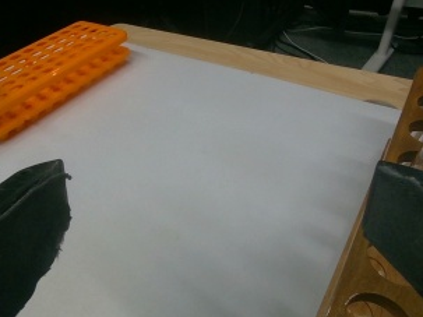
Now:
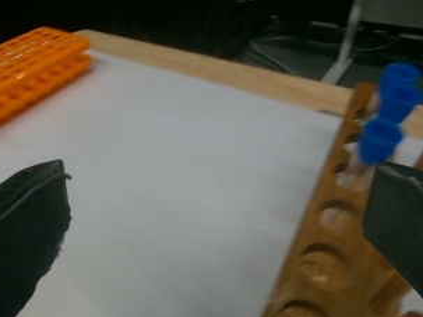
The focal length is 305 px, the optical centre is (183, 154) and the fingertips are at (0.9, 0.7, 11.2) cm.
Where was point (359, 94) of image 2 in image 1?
out of view
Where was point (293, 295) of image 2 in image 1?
[363, 288]
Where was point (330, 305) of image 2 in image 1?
[405, 298]
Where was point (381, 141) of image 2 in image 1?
out of view
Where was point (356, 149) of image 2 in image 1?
out of view
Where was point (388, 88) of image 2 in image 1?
out of view
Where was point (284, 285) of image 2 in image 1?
[351, 278]
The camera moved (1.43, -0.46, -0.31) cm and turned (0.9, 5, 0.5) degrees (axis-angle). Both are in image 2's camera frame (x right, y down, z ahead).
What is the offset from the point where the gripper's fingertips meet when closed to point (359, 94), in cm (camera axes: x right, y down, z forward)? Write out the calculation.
Same point in image 1: out of view, so can't triangulate
Estimated depth ≈ 22.4 cm
Right of the camera = (x − centre x) × depth / focal length = (359 − 183) × 22.4 / 305 = 12.9 cm
Down from the camera = (y − centre y) × depth / focal length = (94 − 154) × 22.4 / 305 = -4.4 cm
From the fingertips = (right, down, depth) − fingertips = (12.9, -4.4, 22.4) − (0.9, 0.7, 11.2) = (12.0, -5.1, 11.2) cm
Between the fingers? no
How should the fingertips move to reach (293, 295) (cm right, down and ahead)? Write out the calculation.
Same point in image 1: (363, 288)
Lens distortion: small
With the camera's turn undone = (363, 288) rotated by (-0.9, -5, -0.5) degrees = (331, 286)
Shift in x = 331 − 293 = 38 px
Pixels from centre = 331 − 183 = 148 px
Depth = (focal length × move right − pixels from centre × move ahead) / shift = (305 × 1.43 − 148 × (-0.31)) / 38 = (436.15 − (-45.88)) / 38 = 482.03 / 38 = 12.7 cm
Right of the camera = (x − centre x) × depth / focal length = (293 − 183) × 12.7 / 305 = 4.6 cm
Down from the camera = (y − centre y) × depth / focal length = (295 − 154) × 12.7 / 305 = 5.9 cm
From the fingertips = (right, down, depth) − fingertips = (4.6, 5.9, 12.7) − (0.9, 0.7, 11.2) = (3.7, 5.2, 1.5) cm
Between the fingers? no
